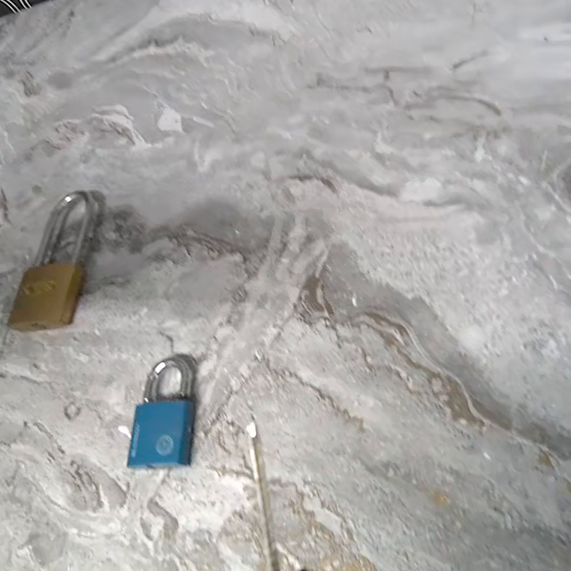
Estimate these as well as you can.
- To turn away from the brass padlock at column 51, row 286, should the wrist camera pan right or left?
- Right
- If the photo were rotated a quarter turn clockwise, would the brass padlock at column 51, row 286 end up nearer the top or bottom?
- Top
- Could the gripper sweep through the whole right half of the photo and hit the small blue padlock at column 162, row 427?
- No
